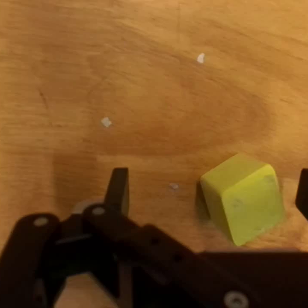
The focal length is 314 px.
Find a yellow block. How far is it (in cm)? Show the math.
Location: (244, 201)
Opposite edges: (222, 162), (265, 231)
Span in the image = √((265 - 222)² + (231 - 162)²) = 81 px
Physical span ≈ 4.3 cm
Distance = focal length × physical span / span in the image = 314 × 4.3 / 81 = 16.7 cm
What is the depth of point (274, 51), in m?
0.177
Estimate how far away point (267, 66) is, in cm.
17.8
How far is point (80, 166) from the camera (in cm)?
17.0
